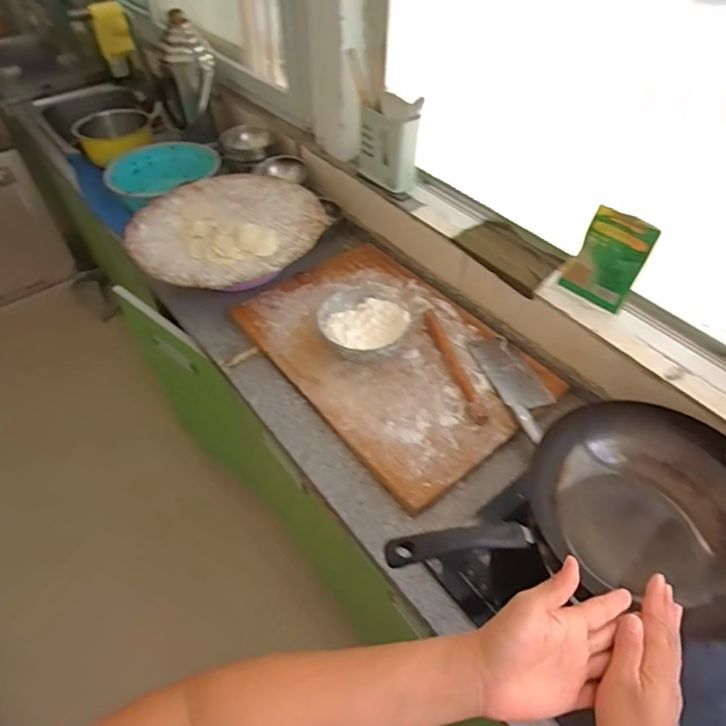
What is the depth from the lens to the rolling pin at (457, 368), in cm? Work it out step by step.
Edges: (426, 310), (483, 425)
Physical span across the view ≈ 24.5 cm
Span in pixels = √((483 - 426)² + (425 - 310)²) = 128 px
Focal length ≈ 500 px
Depth = focal length · physical span / span in pixels = 500 · 24.5 / 128 = 95.7 cm
